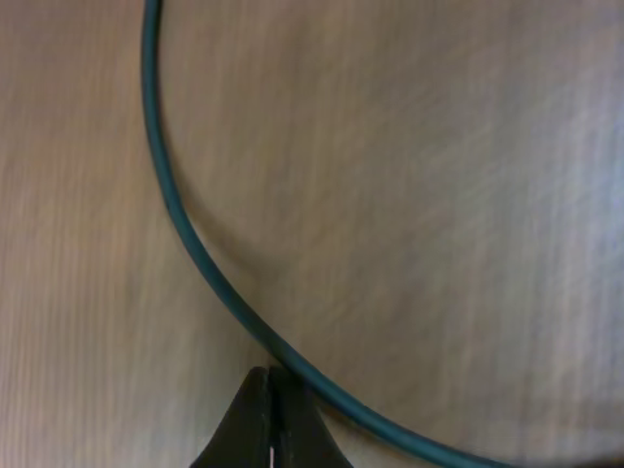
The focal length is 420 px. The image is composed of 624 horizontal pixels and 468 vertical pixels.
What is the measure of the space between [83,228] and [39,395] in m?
0.048

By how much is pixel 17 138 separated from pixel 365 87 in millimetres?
102

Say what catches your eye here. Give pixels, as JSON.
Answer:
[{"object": "teal cable", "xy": [183, 224]}]

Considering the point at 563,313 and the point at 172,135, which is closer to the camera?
the point at 563,313

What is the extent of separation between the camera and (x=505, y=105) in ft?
0.286

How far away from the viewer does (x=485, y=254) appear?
0.086 metres

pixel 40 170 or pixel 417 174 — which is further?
pixel 40 170

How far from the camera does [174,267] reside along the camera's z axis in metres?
0.102

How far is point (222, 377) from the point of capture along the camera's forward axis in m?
0.097

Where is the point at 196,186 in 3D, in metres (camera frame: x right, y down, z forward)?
(-0.029, -0.012, 0.102)

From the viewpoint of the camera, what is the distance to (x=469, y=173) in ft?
0.288

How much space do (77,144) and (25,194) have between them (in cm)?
2.3

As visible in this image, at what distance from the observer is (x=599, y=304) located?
81 mm

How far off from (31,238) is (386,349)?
0.333 ft

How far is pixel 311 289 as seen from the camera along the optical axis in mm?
94

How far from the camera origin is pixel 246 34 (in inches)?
4.02

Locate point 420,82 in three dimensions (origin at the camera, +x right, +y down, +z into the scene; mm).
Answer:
(23, -32, 91)
